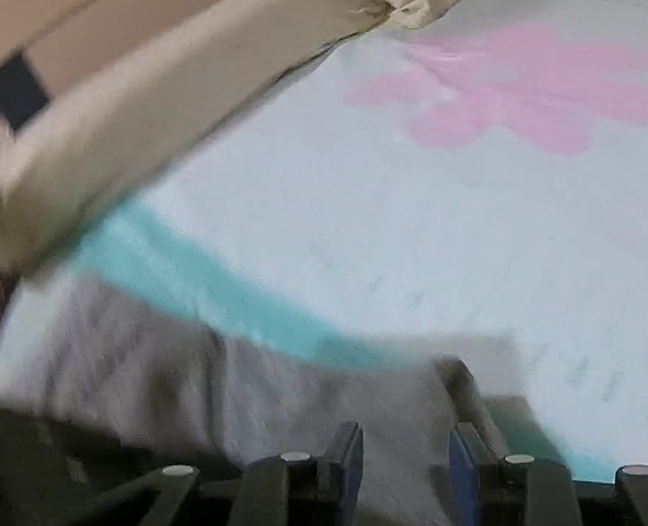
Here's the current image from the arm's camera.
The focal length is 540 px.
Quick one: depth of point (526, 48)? 18.3 in.
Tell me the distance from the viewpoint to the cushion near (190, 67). 22.7 in.
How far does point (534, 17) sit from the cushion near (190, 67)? 15.2 in.
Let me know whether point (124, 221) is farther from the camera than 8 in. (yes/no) Yes.
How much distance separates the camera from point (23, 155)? 19.7 in.
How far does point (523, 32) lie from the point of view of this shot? 19.3 in.
